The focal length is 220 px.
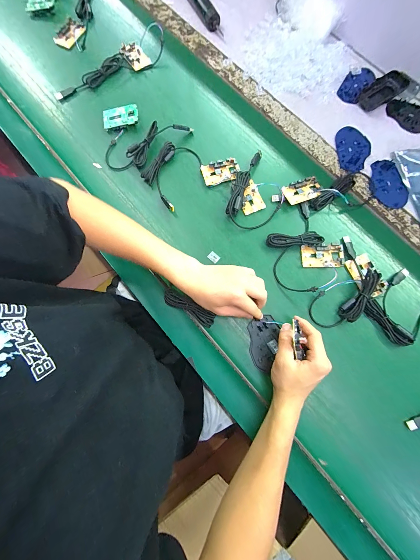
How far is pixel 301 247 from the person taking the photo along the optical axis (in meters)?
0.437

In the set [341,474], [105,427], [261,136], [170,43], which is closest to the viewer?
[105,427]

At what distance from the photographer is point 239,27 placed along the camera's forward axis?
563mm

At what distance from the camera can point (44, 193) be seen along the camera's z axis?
0.281m

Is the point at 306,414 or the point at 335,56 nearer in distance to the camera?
the point at 306,414

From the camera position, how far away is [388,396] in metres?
0.385

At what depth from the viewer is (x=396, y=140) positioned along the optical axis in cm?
49.3

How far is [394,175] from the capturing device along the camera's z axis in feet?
1.562

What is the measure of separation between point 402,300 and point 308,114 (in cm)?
44.5

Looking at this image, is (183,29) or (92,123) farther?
(183,29)

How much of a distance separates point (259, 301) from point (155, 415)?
233 mm

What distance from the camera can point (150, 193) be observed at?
0.472 meters

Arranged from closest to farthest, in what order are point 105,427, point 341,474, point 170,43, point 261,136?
point 105,427 → point 341,474 → point 261,136 → point 170,43

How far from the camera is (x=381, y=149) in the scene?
49.2 centimetres

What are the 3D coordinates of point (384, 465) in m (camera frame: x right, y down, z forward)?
(0.285, 0.303, 0.366)

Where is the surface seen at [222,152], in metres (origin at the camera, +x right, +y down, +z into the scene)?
(0.027, -0.278, 0.489)

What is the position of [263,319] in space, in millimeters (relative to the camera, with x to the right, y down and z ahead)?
(98, 72, 408)

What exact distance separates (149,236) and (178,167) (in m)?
0.213

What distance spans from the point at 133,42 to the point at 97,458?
0.805 meters

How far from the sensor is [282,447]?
31.5cm

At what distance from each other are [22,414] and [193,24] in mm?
851

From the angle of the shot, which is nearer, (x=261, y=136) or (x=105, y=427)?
(x=105, y=427)

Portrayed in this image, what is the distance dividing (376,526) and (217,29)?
105.3 cm
